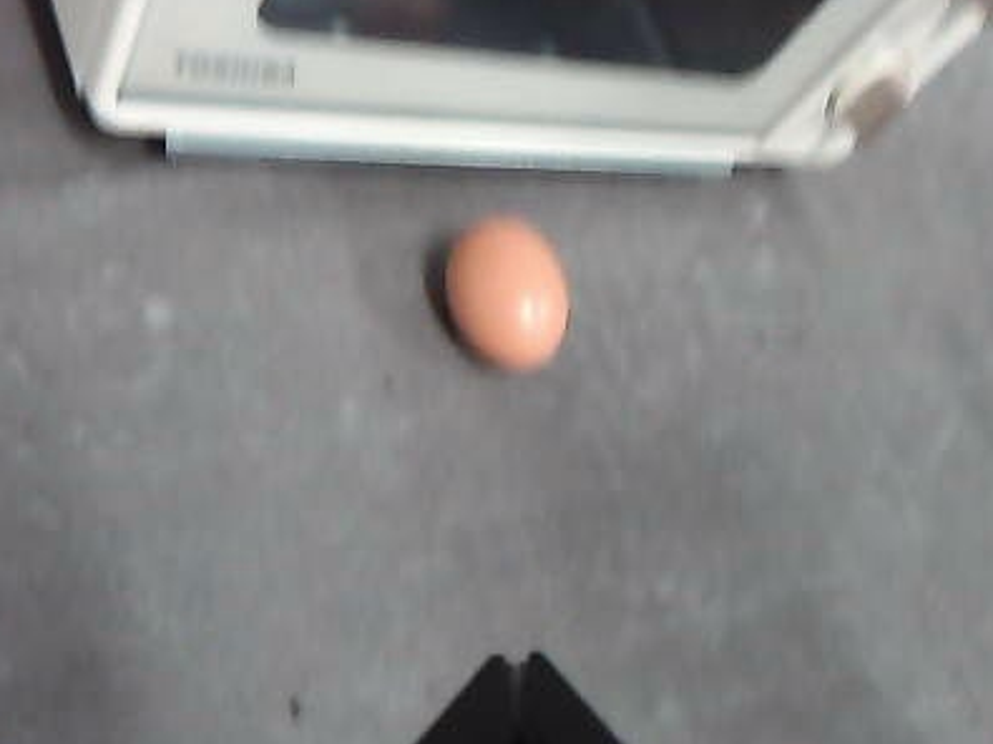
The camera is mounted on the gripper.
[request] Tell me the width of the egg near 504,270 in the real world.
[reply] Approximately 44mm
